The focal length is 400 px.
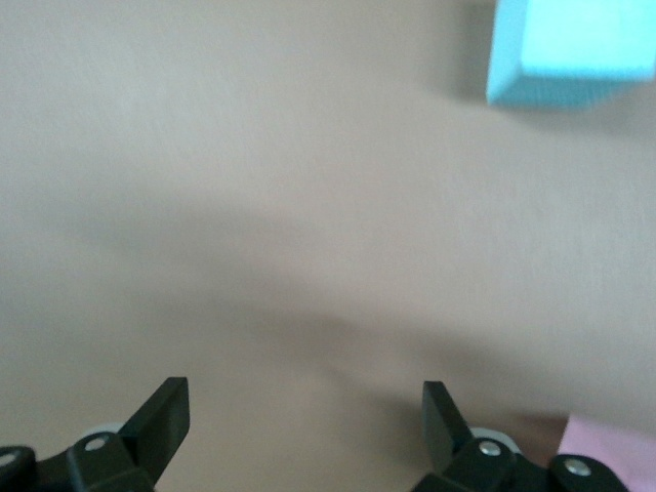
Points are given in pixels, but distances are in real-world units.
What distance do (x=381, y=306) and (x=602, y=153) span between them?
16.4cm

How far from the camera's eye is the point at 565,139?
0.240m

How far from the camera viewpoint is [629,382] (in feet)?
0.810

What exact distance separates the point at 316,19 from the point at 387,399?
0.250 meters

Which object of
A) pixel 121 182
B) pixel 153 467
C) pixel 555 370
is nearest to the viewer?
pixel 153 467

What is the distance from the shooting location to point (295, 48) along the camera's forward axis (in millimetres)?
252

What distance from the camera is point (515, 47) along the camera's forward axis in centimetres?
20.2

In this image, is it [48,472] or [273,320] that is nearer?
[48,472]

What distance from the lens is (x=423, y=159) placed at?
250mm

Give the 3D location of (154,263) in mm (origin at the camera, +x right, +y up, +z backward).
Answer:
(-122, -9, -273)

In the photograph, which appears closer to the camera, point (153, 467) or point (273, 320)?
point (153, 467)

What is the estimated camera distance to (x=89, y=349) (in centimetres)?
28.3

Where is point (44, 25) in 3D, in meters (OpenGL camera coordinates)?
(-0.195, 0.153, -0.269)

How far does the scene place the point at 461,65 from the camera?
24.3 centimetres

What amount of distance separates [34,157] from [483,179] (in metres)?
0.306

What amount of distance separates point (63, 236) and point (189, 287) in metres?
0.099

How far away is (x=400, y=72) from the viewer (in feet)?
0.810

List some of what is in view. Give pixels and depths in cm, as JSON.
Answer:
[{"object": "pink block", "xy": [612, 451], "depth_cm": 25.1}, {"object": "blue block", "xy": [571, 56], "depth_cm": 18.8}]
